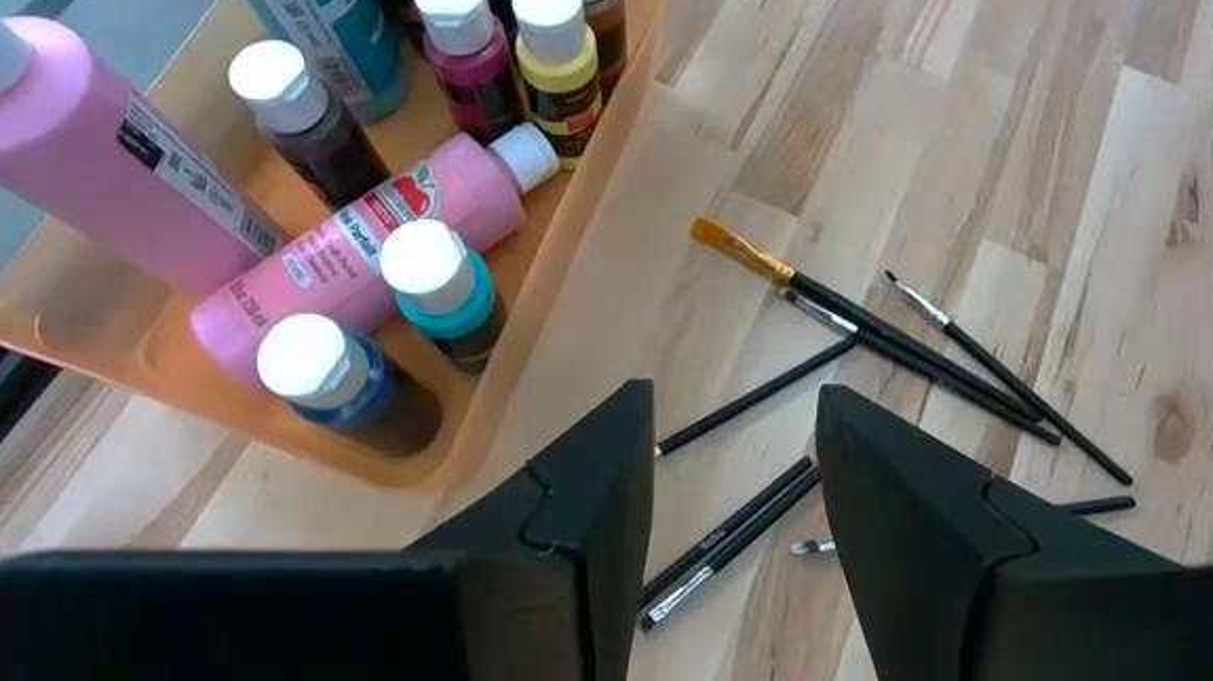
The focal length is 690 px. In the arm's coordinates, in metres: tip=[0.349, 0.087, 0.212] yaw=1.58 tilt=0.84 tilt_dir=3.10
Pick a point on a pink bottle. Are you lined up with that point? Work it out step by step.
Pink bottle: pixel (95, 161)
Spot straight below the gripper: (678, 573)
Offset right in the picture ≈ -0.187 m
Offset up in the picture ≈ 0.105 m
Picture right, in the arm's axes = (cos(yaw), sin(yaw)) = (cos(1.58), sin(1.58)) = (-0.009, 1.000)
Picture up, in the arm's axes = (-sin(yaw), cos(yaw)) = (-1.000, -0.009)
Move = offset right * picture right + offset up * picture up = -0.187 * (-0.009, 1.000) + 0.105 * (-1.000, -0.009) = (-0.103, -0.188) m
Target = tip + move = (0.349, 0.087) + (-0.103, -0.188) = (0.246, -0.101) m
Distance to move = sqrt((-0.103)^2 + (-0.188)^2) = 0.214 m
Lined up (within 0.02 m)? 0.214 >= 0.02, so no
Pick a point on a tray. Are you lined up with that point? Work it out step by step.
Tray: pixel (87, 315)
Spot straight below the gripper: (678, 573)
Offset right in the picture ≈ -0.252 m
Offset up in the picture ≈ 0.097 m
Picture right, in the arm's axes = (cos(yaw), sin(yaw)) = (cos(1.58), sin(1.58)) = (-0.009, 1.000)
Picture up, in the arm's axes = (-sin(yaw), cos(yaw)) = (-1.000, -0.009)
Move = offset right * picture right + offset up * picture up = -0.252 * (-0.009, 1.000) + 0.097 * (-1.000, -0.009) = (-0.095, -0.253) m
Target = tip + move = (0.349, 0.087) + (-0.095, -0.253) = (0.254, -0.166) m
Distance to move = sqrt((-0.095)^2 + (-0.253)^2) = 0.270 m
Lined up (within 0.02 m)? 0.270 >= 0.02, so no
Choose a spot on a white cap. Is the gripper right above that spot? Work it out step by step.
White cap: pixel (275, 83)
Spot straight below the gripper: (678, 573)
Offset right in the picture ≈ -0.150 m
Offset up in the picture ≈ 0.151 m
Picture right, in the arm's axes = (cos(yaw), sin(yaw)) = (cos(1.58), sin(1.58)) = (-0.009, 1.000)
Picture up, in the arm's axes = (-sin(yaw), cos(yaw)) = (-1.000, -0.009)
Move = offset right * picture right + offset up * picture up = -0.150 * (-0.009, 1.000) + 0.151 * (-1.000, -0.009) = (-0.150, -0.151) m
Target = tip + move = (0.349, 0.087) + (-0.150, -0.151) = (0.199, -0.064) m
Distance to move = sqrt((-0.150)^2 + (-0.151)^2) = 0.213 m
Lined up (within 0.02 m)? 0.213 >= 0.02, so no
